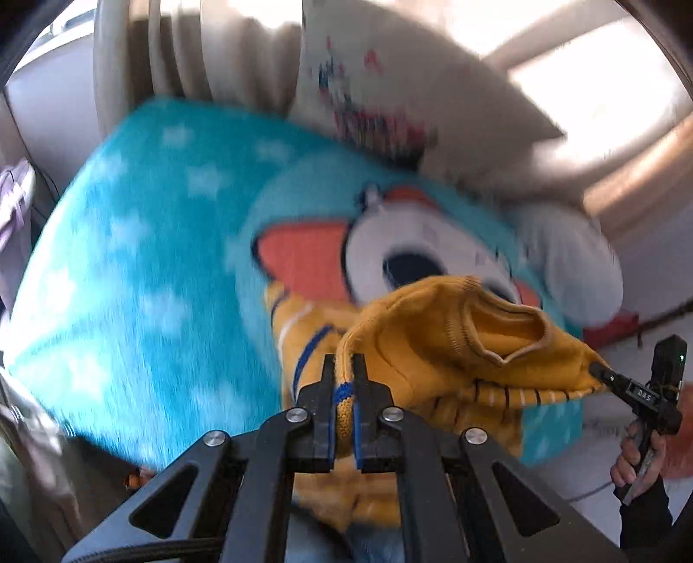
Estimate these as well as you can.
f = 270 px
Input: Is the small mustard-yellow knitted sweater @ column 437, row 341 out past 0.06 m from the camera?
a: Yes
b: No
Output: a
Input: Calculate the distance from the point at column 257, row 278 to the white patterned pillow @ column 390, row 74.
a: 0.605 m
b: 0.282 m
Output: b
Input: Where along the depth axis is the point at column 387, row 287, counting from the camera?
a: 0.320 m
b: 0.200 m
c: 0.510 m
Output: a
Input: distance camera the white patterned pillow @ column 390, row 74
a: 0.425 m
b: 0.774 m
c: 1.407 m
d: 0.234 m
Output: d
